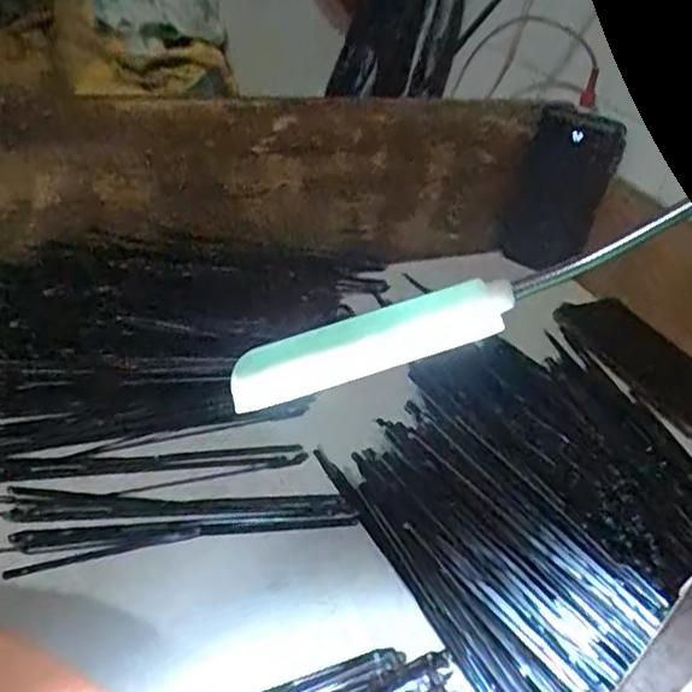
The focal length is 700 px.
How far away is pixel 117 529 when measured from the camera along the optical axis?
38.7 centimetres

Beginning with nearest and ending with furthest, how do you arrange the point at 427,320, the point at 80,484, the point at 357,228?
the point at 427,320 < the point at 80,484 < the point at 357,228

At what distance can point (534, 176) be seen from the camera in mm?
646

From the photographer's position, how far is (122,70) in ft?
4.342

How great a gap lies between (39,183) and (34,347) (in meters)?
0.116

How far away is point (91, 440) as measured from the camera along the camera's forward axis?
1.405 ft

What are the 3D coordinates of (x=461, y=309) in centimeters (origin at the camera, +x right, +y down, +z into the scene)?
(3.5, -1.1, 21.1)

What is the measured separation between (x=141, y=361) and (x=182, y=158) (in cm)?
16.0

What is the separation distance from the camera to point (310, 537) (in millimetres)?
400

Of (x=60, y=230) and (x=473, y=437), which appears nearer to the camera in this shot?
(x=473, y=437)

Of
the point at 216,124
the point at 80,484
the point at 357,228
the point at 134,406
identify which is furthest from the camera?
the point at 357,228

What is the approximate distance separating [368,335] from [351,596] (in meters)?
0.212

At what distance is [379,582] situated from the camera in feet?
1.250

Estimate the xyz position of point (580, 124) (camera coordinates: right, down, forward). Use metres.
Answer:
(0.204, -0.192, 0.609)

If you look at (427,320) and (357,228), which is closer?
(427,320)

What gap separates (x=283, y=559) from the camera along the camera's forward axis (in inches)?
15.19

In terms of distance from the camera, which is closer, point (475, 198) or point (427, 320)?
point (427, 320)

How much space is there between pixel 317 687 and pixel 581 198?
19.47 inches

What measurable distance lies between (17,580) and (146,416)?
0.401 ft

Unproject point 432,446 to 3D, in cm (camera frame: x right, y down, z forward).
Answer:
(5.2, 6.1, 42.4)

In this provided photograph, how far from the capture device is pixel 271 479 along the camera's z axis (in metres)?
0.429

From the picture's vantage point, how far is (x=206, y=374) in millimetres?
485
